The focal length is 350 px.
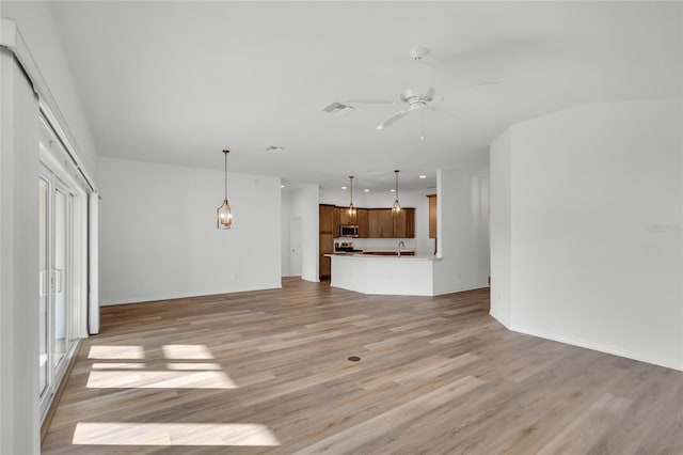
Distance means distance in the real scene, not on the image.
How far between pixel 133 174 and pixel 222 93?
14.5 feet

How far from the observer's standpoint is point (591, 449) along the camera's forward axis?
2.25m

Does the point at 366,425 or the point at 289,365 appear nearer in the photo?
the point at 366,425

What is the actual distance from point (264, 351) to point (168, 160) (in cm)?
478

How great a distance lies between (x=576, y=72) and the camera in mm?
3207

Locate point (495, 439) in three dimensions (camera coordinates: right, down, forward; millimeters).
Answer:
(1042, 1431, 2334)

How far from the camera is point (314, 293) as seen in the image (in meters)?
8.12

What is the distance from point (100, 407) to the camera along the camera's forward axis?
9.13ft

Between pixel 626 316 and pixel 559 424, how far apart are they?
7.11ft

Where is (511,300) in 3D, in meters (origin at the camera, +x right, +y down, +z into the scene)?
(2.45, 1.05, 4.97)

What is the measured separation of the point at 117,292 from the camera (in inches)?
266

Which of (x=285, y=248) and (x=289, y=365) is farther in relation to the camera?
(x=285, y=248)

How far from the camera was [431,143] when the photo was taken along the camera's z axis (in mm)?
5668

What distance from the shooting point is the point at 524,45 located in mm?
2717

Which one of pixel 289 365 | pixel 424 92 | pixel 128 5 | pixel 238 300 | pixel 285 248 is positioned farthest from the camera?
pixel 285 248

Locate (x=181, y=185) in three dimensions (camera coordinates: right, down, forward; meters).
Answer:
(-3.47, -0.92, 7.52)

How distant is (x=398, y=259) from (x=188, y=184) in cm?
495

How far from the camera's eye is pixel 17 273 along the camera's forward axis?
4.96 feet

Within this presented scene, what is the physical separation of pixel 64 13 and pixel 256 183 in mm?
6278

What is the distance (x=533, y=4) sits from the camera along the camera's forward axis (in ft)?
7.37

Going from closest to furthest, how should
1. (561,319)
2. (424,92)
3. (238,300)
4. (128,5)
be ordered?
(128,5), (424,92), (561,319), (238,300)

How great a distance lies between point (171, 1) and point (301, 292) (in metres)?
6.77

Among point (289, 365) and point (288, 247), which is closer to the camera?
point (289, 365)
